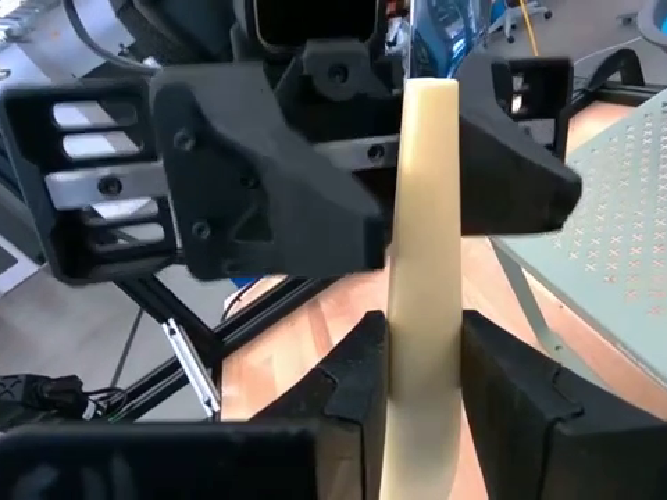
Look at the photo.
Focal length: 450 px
<question>From the camera's viewpoint, is the spot at pixel (514, 374) closer in than the spot at pixel (607, 28)? (yes/no)</question>
<answer>yes</answer>
<question>From the camera's viewpoint, is the spot at pixel (320, 354) closer in than the spot at pixel (250, 354)? (yes/no)</question>
<answer>yes</answer>
<question>From the camera's viewpoint, is the spot at pixel (535, 82) closer in than the spot at pixel (142, 406)? (yes/no)</question>
<answer>yes</answer>
<question>Q: distance between the spot at pixel (607, 28) and the spot at pixel (514, 374)? Roughly is fine.</question>
<answer>about 3.73 m</answer>
<question>Would you say the spot at pixel (4, 277) sits under 10 m away from the camera? (yes/no)</question>
<answer>yes</answer>
